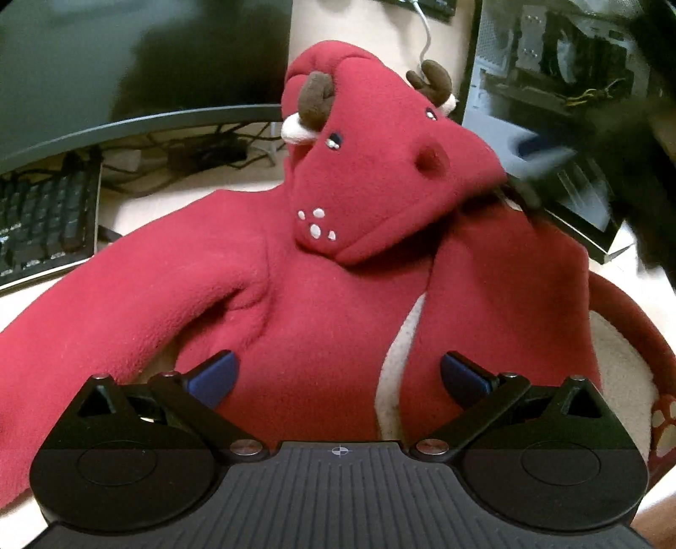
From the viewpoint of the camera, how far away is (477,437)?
6.6 cm

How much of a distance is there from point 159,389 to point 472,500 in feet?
0.288

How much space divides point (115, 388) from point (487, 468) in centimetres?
10.0

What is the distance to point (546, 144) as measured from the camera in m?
0.331

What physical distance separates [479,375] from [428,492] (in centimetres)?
6.6

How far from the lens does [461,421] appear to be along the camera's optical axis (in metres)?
0.072

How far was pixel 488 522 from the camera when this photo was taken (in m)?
0.038

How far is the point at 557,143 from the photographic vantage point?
31.8cm

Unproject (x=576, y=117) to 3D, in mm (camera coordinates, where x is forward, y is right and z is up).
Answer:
(280, 304, 211)

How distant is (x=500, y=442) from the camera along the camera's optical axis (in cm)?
5.9

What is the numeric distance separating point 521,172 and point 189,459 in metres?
0.469

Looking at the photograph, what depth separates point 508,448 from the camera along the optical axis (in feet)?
0.186

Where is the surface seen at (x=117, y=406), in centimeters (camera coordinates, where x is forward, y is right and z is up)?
(6.6, -6.1, -3.4)

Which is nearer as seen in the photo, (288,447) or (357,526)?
(357,526)

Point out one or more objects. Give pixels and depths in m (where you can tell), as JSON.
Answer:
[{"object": "dark monitor", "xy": [126, 62]}, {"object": "open computer case", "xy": [549, 84], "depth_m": 0.294}, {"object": "black keyboard", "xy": [38, 220]}, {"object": "red fleece hooded garment", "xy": [321, 304]}]

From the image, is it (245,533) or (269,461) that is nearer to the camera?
(245,533)

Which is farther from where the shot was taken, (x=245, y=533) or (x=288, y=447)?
(x=288, y=447)

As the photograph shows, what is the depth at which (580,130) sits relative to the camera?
0.283 meters
